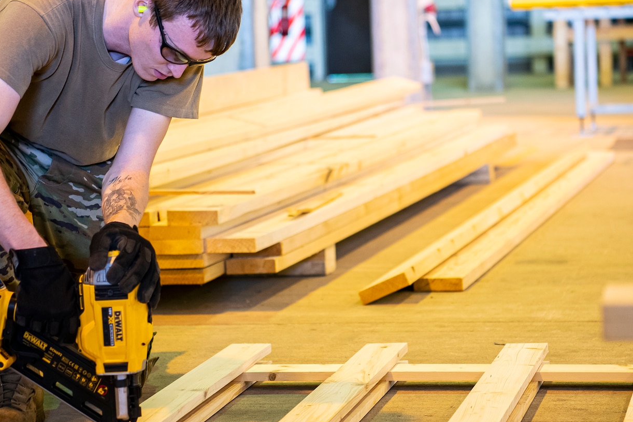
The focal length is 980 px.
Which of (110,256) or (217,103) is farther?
(217,103)

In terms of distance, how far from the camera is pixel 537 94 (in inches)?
514

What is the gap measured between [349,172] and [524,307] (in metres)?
1.51

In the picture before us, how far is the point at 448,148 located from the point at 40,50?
157 inches

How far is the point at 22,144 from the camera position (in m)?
2.68

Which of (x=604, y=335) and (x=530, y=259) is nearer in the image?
(x=604, y=335)

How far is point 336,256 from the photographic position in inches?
185

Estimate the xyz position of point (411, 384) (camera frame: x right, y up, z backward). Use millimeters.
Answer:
(274, -499, -2827)

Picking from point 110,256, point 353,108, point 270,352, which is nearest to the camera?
point 110,256

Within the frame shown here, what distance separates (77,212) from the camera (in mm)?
2754

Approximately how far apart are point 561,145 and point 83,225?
5976 millimetres

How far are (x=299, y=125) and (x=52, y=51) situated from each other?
3.42 meters

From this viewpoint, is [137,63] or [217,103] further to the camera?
[217,103]

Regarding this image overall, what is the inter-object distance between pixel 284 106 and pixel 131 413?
4.00 m

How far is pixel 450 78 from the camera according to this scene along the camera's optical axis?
17212mm

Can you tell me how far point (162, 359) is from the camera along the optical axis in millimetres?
3189

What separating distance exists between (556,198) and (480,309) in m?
2.10

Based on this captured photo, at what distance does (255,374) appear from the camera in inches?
112

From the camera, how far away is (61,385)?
2308mm

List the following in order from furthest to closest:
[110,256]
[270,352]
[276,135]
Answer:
1. [276,135]
2. [270,352]
3. [110,256]

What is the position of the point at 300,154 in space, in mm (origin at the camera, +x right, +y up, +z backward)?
(-84, 301, -5233)

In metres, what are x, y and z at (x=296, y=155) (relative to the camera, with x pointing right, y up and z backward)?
(-0.11, 0.30, -5.23)

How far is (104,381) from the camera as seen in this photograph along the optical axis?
226 cm
